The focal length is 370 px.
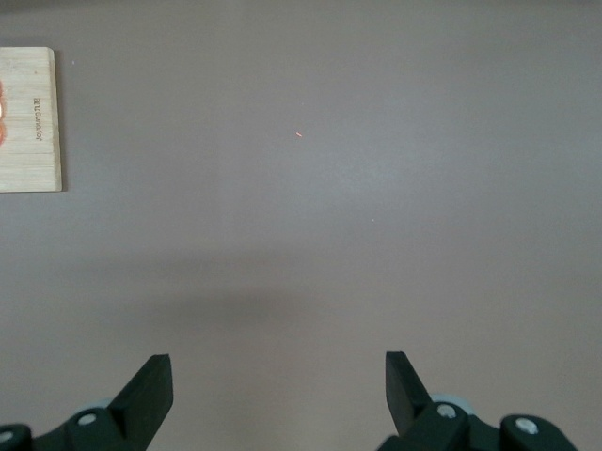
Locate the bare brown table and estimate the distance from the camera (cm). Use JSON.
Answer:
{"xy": [376, 188], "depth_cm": 62.9}

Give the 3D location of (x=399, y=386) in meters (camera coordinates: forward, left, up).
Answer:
(0.128, -0.034, -0.057)

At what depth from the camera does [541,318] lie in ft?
2.119

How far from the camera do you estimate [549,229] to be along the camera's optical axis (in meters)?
0.635

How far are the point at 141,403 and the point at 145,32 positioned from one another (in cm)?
65.8

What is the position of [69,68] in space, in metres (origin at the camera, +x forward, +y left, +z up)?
(0.612, 0.398, 0.270)

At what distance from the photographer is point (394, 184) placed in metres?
0.629

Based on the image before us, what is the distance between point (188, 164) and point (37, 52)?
0.999ft

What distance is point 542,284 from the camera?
0.641 m

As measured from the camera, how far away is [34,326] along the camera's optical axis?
0.641 m

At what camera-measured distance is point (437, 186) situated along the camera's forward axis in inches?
24.77

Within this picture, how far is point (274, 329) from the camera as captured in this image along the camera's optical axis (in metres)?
0.644

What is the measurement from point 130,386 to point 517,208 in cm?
67.2

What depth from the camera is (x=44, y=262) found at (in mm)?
634

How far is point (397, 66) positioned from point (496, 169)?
0.247 metres
